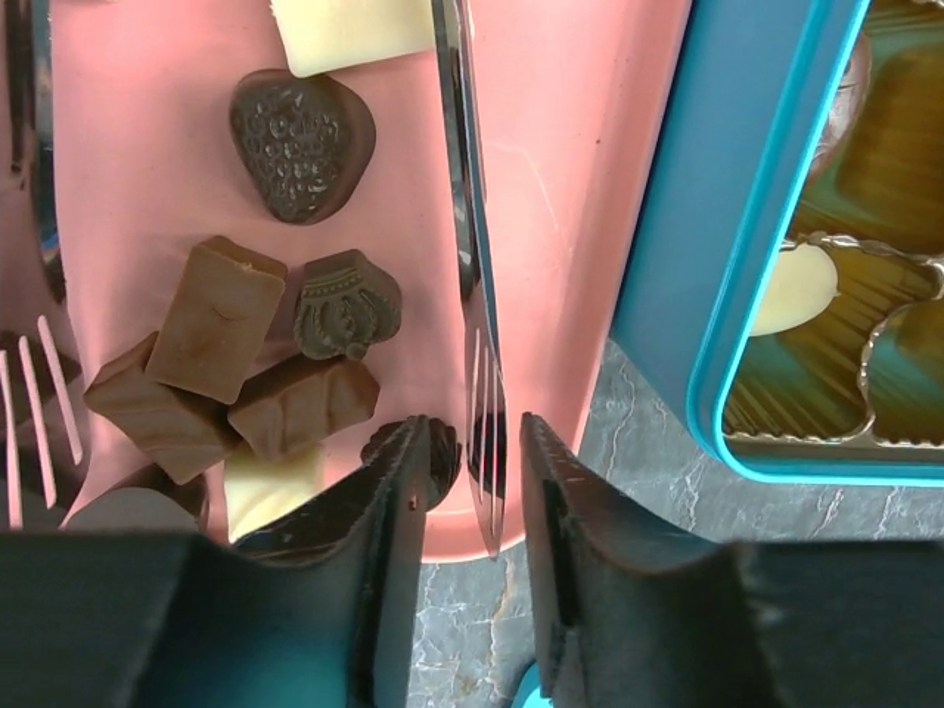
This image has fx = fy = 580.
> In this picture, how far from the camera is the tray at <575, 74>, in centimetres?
Around 13.1 cm.
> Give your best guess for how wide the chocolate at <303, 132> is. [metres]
Around 0.029 m.
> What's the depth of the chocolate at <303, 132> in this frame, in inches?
Around 4.5 in.
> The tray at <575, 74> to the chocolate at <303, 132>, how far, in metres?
Around 0.063 m.
